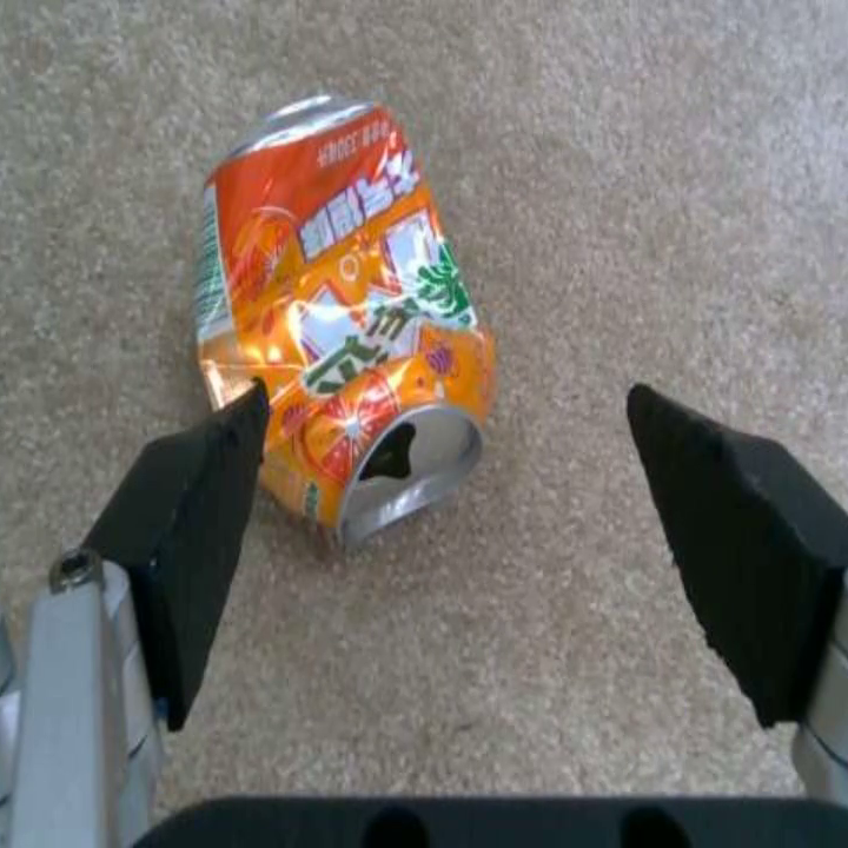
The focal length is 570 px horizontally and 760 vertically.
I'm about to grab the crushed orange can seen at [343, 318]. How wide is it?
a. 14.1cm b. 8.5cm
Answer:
b. 8.5cm
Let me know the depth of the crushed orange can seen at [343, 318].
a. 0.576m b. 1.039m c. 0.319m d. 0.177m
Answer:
d. 0.177m
